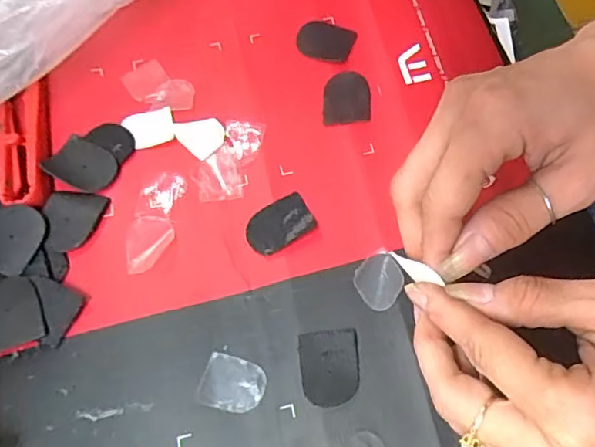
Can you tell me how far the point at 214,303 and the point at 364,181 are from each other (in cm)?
9.9

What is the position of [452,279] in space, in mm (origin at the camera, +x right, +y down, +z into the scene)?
(62, 22, 210)

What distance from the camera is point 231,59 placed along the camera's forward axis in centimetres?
34.1

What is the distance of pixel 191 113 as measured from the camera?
1.061 feet

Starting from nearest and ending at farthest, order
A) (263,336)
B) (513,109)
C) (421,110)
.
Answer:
(513,109) → (263,336) → (421,110)

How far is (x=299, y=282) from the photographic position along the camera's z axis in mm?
280

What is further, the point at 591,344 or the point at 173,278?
the point at 173,278

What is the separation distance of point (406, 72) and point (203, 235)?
0.486ft

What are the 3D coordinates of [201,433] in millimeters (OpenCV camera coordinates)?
(-41, 95, 261)

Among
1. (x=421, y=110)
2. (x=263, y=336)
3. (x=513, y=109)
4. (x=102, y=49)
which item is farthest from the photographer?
(x=102, y=49)

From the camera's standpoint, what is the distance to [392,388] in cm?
25.1

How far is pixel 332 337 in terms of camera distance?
26.5 cm

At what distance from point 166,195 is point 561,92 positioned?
0.209 meters

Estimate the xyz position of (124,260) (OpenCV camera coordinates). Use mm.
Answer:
(-84, 18, 298)

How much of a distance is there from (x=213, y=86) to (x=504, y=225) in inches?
7.92

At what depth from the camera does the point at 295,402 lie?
259mm

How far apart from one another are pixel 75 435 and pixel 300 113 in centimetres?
19.4

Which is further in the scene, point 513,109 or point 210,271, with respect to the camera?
point 210,271

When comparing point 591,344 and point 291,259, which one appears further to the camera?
point 291,259

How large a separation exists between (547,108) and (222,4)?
9.32 inches

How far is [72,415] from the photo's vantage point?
0.272 m

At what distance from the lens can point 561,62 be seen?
19.2 centimetres

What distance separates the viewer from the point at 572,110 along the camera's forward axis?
181mm
